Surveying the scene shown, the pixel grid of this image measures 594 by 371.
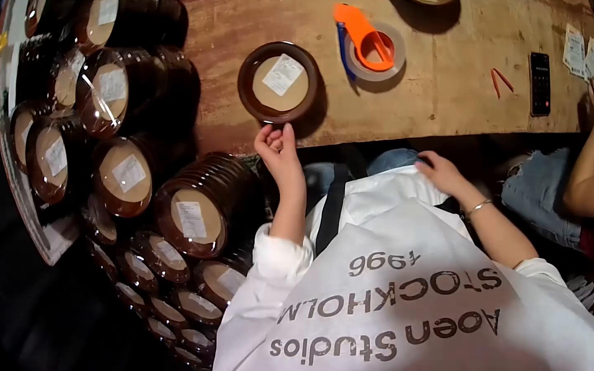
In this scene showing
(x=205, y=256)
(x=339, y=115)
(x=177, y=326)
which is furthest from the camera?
(x=177, y=326)

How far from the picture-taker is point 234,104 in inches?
20.51

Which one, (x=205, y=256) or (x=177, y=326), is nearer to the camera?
(x=205, y=256)

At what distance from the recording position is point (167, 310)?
0.582 m

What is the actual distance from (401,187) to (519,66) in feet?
1.411

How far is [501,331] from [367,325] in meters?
0.111

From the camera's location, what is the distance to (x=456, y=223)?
327mm

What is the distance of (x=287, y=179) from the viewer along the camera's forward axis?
0.379 meters

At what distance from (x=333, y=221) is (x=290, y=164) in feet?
0.373

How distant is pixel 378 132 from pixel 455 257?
0.351 m

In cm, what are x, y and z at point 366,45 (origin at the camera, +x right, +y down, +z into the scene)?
(12.4, -27.2, 42.3)

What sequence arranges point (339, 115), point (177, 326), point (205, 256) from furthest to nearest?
point (177, 326)
point (339, 115)
point (205, 256)

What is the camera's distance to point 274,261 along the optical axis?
1.163ft

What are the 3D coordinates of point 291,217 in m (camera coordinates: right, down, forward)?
(-0.009, 0.047, 0.380)

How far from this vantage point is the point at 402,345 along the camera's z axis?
15.1 cm

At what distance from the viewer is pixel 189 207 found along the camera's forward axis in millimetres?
422

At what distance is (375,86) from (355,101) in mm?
51

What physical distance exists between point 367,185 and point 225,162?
27.0cm

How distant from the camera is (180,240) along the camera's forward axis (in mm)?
411

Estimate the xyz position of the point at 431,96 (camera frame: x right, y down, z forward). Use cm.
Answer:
(27.0, -18.3, 44.3)

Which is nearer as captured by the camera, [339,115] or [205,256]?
[205,256]

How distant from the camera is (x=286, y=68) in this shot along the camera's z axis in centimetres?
42.8
